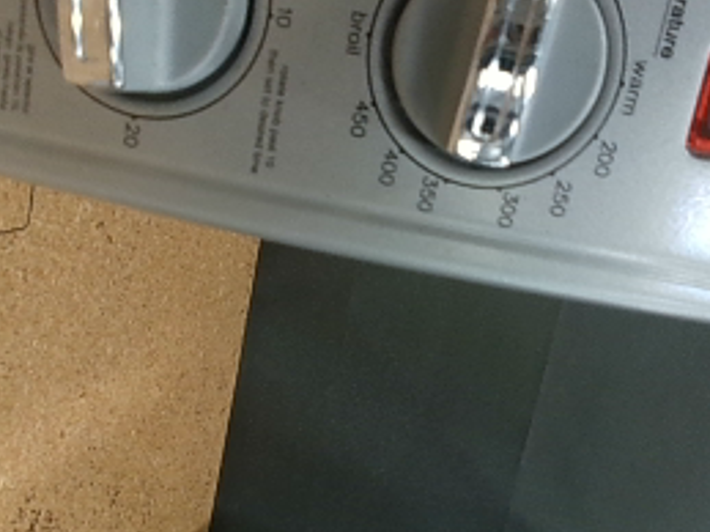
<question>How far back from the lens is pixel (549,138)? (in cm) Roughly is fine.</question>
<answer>Approx. 14 cm.</answer>
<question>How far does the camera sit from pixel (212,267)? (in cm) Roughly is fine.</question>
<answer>Approx. 48 cm.</answer>
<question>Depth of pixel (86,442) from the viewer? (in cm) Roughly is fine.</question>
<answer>Approx. 40 cm.</answer>
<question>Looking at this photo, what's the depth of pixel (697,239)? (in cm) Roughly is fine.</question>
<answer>Approx. 15 cm.</answer>
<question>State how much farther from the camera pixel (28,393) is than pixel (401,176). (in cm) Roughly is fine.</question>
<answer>Approx. 20 cm.</answer>
